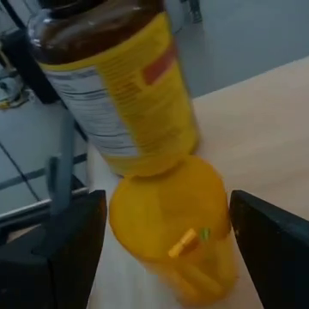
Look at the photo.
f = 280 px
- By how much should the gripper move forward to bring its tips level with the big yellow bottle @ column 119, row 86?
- Something like 40 millimetres.
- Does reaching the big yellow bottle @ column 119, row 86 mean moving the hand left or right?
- I'm going with left.
